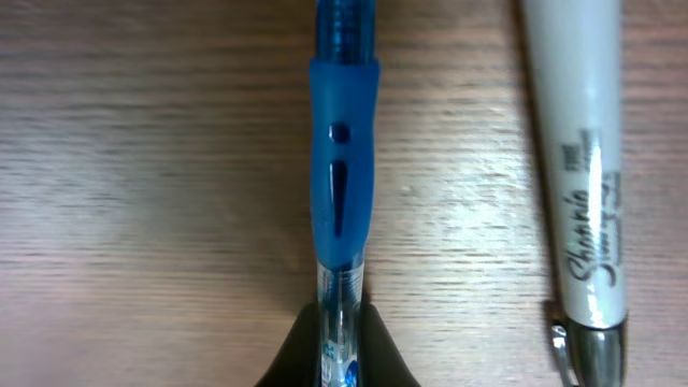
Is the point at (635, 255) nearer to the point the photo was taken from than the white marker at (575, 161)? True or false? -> False.
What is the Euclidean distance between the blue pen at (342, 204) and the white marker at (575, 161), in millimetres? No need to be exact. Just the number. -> 41
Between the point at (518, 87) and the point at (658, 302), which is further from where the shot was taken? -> point at (658, 302)
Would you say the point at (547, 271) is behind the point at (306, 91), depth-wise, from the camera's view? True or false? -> True.
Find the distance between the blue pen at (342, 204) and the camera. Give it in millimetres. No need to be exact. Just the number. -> 69
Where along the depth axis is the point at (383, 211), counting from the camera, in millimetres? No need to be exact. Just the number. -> 77
